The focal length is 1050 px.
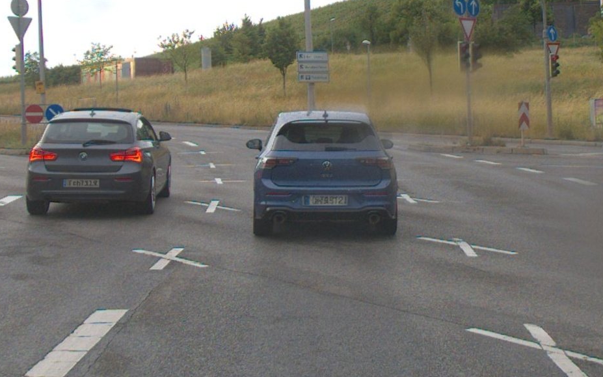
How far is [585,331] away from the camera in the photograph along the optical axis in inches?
296

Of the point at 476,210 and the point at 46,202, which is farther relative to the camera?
the point at 476,210

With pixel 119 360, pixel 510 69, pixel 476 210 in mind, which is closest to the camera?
pixel 119 360

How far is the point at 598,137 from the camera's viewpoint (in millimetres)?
37335

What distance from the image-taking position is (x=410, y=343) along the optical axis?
23.5 ft

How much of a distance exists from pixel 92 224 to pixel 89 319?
6.34 m

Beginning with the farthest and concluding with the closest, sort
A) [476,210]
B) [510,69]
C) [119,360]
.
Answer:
[510,69]
[476,210]
[119,360]

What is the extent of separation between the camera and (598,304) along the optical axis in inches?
333

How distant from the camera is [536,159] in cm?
2610

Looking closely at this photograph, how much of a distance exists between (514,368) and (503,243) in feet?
18.6

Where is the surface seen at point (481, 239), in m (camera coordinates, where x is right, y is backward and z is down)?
(2.14, -12.48, 0.57)

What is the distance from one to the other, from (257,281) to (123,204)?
16.8ft

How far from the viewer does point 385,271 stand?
33.7ft

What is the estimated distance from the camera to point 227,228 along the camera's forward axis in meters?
13.6

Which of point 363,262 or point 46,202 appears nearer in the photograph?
point 363,262

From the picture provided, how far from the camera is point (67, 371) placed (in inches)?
262

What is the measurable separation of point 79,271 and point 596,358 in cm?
545

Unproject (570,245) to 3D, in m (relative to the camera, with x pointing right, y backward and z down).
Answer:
(3.09, -11.99, 0.62)

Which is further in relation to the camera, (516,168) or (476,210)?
(516,168)

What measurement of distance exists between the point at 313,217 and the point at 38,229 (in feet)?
13.5

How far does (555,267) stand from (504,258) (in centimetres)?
66

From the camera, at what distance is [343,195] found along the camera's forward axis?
38.5ft

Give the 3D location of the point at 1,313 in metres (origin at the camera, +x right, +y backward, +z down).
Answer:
(-2.32, -8.30, 0.92)
